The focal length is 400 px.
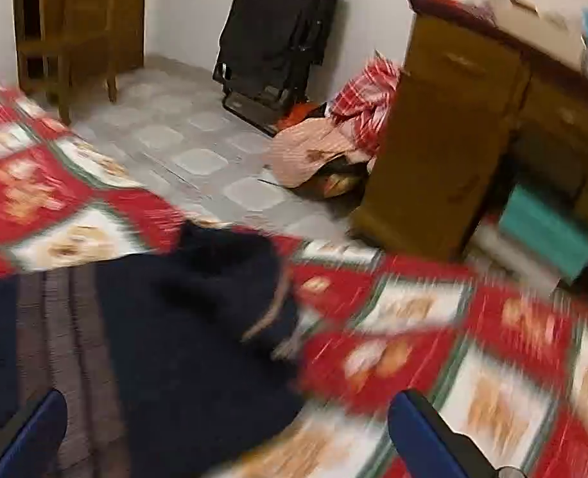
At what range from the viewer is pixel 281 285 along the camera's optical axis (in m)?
0.236

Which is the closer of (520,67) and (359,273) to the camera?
(359,273)

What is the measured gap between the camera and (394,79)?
115.2 centimetres

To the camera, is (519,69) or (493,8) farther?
(493,8)

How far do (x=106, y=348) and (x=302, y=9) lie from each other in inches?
63.39

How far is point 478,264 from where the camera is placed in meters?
1.093

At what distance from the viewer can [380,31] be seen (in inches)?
55.82

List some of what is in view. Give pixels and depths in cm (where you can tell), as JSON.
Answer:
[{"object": "bedspread", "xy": [446, 413]}, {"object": "black folded bag", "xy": [279, 21], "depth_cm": 151.5}, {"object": "wooden dresser", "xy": [542, 143], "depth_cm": 86.7}]

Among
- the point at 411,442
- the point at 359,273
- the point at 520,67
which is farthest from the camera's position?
the point at 520,67

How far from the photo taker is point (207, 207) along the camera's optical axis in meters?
1.332

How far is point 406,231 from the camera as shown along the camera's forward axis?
3.842 ft

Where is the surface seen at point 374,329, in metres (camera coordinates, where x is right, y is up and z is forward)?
(0.056, -0.060, 0.262)

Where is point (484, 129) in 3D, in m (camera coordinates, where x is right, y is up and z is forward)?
(0.490, 0.281, 0.894)

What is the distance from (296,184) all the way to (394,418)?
1312mm

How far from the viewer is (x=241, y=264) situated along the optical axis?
241 mm

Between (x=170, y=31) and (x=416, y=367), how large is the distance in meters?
2.551

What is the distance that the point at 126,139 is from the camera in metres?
1.621

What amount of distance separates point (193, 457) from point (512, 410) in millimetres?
186
